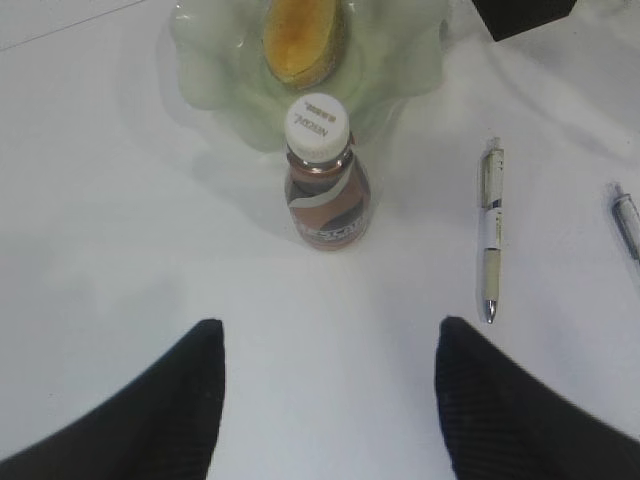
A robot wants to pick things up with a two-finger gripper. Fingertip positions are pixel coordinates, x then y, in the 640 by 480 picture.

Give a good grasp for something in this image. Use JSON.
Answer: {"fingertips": [[270, 171], [373, 156]]}

